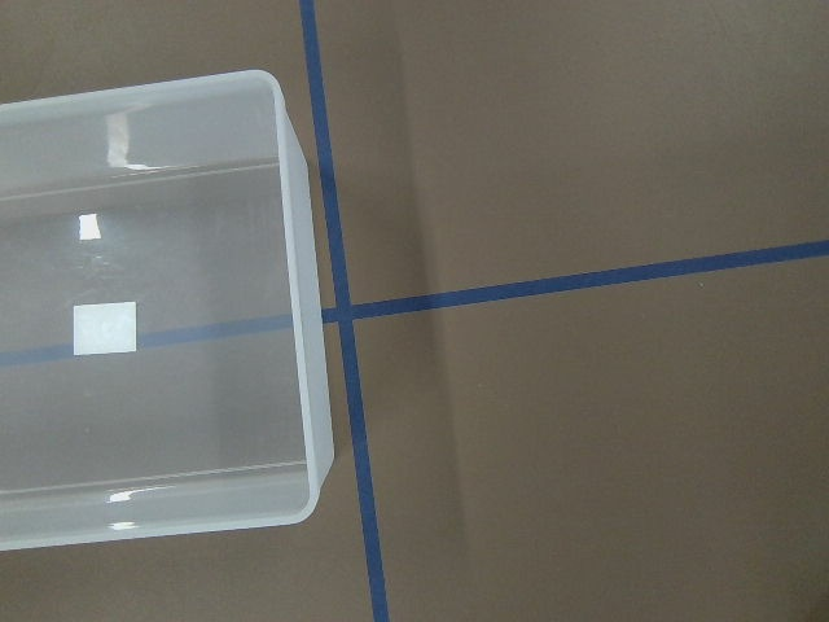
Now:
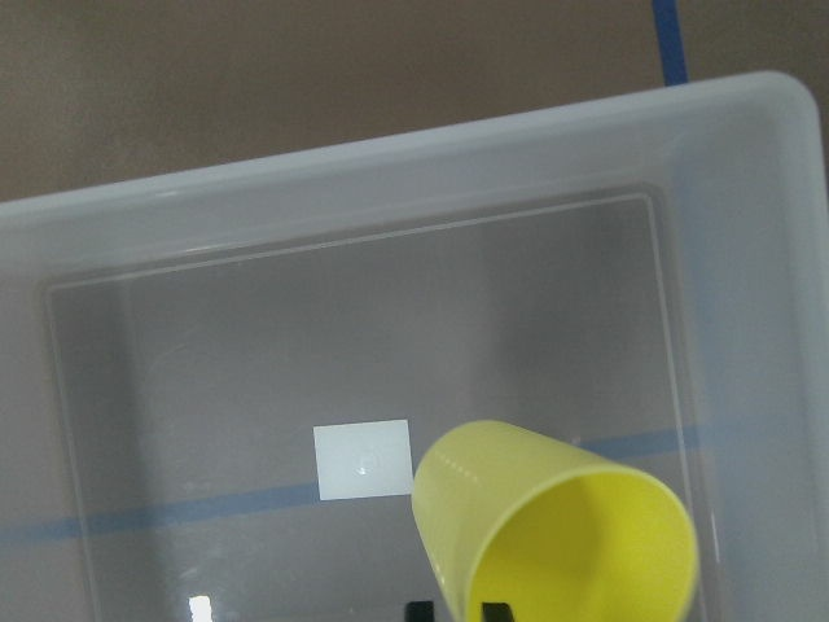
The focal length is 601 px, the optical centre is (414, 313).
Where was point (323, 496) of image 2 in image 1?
[76, 353]
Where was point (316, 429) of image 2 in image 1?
[75, 307]
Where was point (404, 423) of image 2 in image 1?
[134, 304]
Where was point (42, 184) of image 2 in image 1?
out of view
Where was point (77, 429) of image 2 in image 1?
out of view
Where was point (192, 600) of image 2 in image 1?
out of view
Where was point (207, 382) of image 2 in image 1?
[7, 274]
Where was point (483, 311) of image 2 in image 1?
[190, 233]
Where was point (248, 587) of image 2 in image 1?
[19, 416]
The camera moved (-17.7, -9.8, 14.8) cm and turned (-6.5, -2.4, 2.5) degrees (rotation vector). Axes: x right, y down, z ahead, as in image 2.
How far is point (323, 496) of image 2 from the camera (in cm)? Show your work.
Same point in image 1: (76, 353)
Lens distortion: small
Without the rotation = (76, 353) rotated by (6.5, 2.4, -2.5) degrees = (110, 298)
Disparity in x = 110 - 323 = -213 px
Pixels from centre = 110 - 414 = -304 px
Depth = (focal length × move right - pixels from centre × move ahead) / disparity = (601 × (-17.7) - (-304) × 14.8) / (-213) = (-10637.7 - (-4499.2)) / (-213) = -6138.5 / (-213) = 28.8 cm
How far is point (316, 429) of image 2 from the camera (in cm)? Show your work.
Same point in image 1: (75, 307)
Lens distortion: small
Without the rotation = (75, 307) rotated by (6.5, 2.4, -2.5) degrees = (104, 253)
Disparity in x = 104 - 316 = -212 px
Pixels from centre = 104 - 414 = -310 px
Depth = (focal length × move right - pixels from centre × move ahead) / disparity = (601 × (-17.7) - (-310) × 14.8) / (-212) = (-10637.7 - (-4588)) / (-212) = -6049.7 / (-212) = 28.5 cm
